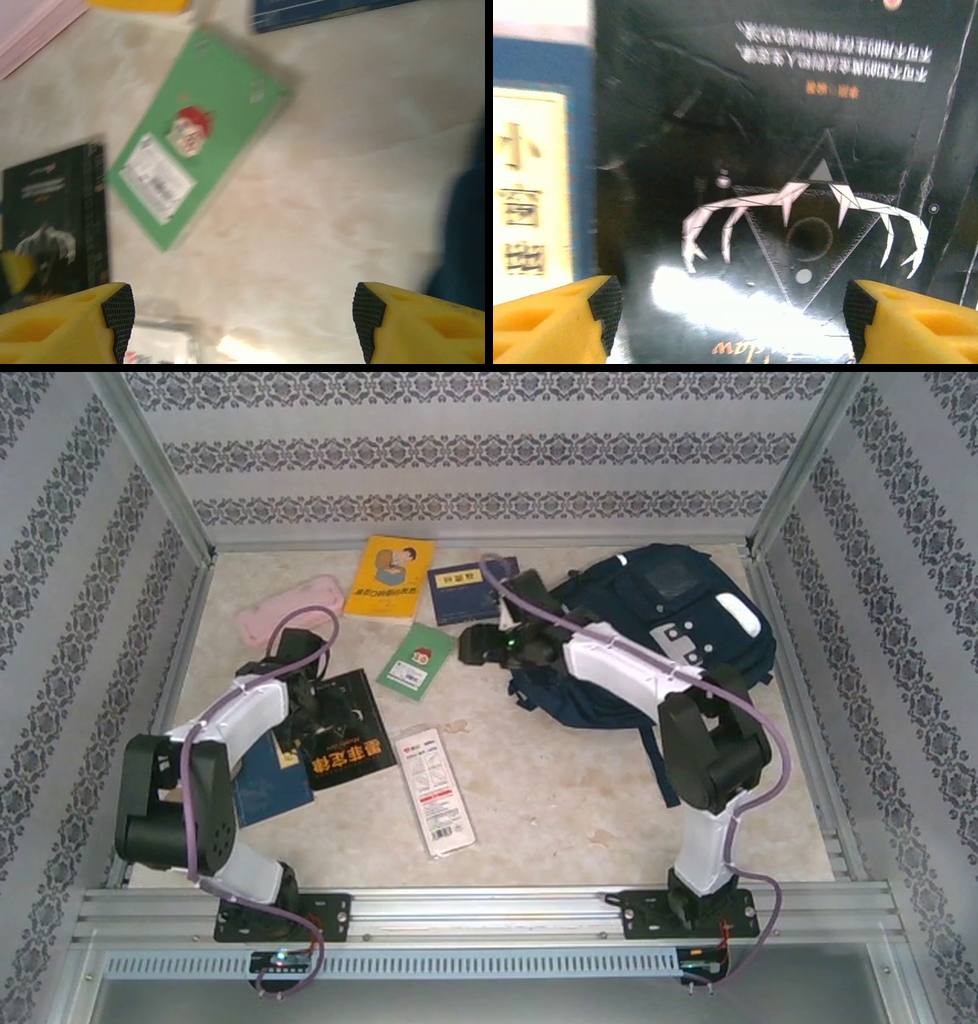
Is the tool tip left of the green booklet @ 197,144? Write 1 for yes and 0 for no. 0
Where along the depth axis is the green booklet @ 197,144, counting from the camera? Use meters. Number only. 0.215
